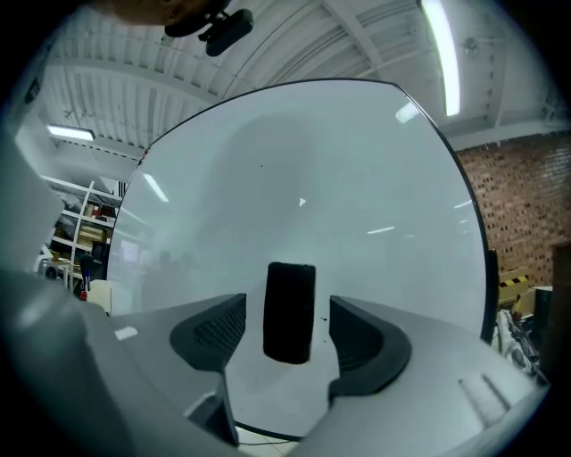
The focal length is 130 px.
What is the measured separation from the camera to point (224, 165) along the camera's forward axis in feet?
0.843

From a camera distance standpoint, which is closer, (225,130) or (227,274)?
(227,274)

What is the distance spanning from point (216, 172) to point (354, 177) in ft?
0.880

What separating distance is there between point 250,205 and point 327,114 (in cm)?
28.0

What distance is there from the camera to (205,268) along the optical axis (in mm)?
197

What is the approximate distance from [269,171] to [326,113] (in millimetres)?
213

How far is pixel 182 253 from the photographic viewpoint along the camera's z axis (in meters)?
0.215

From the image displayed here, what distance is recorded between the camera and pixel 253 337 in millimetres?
153

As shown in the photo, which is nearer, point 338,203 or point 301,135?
point 338,203

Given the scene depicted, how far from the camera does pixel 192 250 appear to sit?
0.212m

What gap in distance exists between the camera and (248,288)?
0.176 metres

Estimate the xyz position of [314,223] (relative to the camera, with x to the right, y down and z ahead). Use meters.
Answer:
(0.039, -0.006, 0.186)

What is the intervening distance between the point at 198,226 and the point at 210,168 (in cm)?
13.9

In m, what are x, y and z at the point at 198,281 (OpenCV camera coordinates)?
(-0.147, 0.090, 0.192)

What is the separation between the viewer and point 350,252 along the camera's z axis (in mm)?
165

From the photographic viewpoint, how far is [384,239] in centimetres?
16.0

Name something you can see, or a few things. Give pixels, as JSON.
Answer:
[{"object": "brick wall", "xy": [517, 214]}]

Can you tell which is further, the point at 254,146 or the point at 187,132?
the point at 187,132
